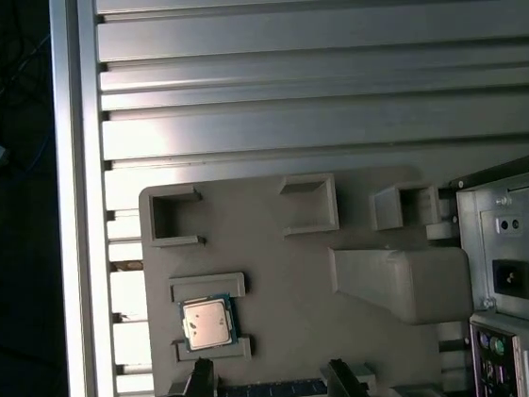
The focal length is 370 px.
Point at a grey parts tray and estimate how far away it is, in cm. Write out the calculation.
Pixel: (297, 325)
Edge pixels: (280, 176), (297, 378)
Span in the image = sqrt((297 - 280)^2 + (378 - 176)^2) = 203 px
Physical span ≈ 15.3 cm
Distance from the camera = focal length * physical span / span in the image = 370 * 15.3 / 203 = 27.9 cm
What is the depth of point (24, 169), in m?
1.122
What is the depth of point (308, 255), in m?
0.283
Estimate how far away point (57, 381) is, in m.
1.092
